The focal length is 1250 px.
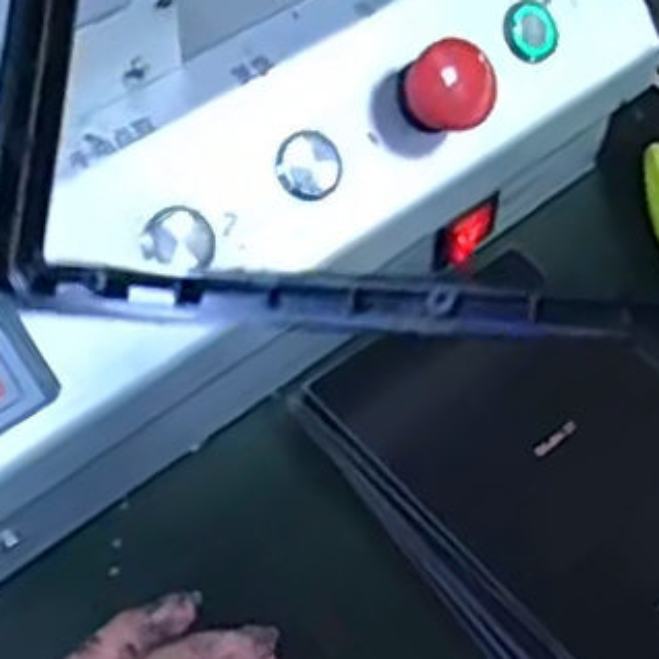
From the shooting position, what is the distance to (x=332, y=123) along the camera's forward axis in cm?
39.0

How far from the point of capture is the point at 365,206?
1.283ft

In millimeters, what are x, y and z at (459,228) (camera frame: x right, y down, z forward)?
(48, -38, 464)

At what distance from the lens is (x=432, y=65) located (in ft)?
1.276

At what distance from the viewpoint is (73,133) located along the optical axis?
0.362 meters

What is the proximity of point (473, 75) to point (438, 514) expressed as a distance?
14.1 centimetres

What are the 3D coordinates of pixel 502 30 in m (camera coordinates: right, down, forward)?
(0.059, -0.102, 0.418)

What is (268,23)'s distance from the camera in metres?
0.394

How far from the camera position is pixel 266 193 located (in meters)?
0.377

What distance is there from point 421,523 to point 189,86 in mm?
155

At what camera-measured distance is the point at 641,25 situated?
1.464 feet

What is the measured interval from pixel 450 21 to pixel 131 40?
4.25 inches

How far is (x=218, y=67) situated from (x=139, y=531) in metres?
0.154

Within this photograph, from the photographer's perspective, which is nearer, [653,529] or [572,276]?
[653,529]

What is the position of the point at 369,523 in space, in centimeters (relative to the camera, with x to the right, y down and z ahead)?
(1.4, 6.4, 41.8)

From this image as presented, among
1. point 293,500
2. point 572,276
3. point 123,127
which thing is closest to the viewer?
point 123,127

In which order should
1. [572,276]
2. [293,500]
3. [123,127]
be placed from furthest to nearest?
1. [572,276]
2. [293,500]
3. [123,127]

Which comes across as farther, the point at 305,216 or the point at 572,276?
the point at 572,276

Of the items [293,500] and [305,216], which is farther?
[293,500]

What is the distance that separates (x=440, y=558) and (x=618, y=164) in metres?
0.196

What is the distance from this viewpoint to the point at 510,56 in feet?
1.374

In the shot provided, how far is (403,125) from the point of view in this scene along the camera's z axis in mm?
398

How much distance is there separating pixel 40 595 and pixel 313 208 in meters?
0.154
